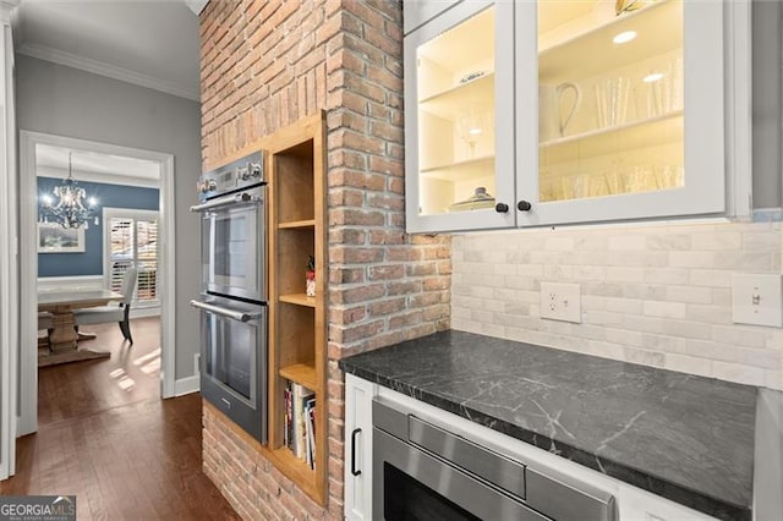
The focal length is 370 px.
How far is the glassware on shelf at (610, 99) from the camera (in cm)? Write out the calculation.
Opposite edges: (613, 77), (612, 127)
True size ~ 13.9 cm
Size in pixels = sqrt((613 - 612)**2 + (127 - 77)**2) = 50 px
Distance from the camera = focal length * true size / size in pixels = 370 * 13.9 / 50 = 102.9 cm
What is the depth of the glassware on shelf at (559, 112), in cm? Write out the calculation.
Opposite edges: (560, 83), (560, 137)
True size ~ 16.4 cm
Size in pixels = 137 - 83 = 54 px
Distance from the camera = focal length * true size / size in pixels = 370 * 16.4 / 54 = 112.4 cm
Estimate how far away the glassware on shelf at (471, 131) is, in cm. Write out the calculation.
Opposite edges: (472, 108), (472, 159)
True size ~ 18.9 cm
Size in pixels = 159 - 108 = 51 px
Distance from the camera = focal length * true size / size in pixels = 370 * 18.9 / 51 = 137.1 cm
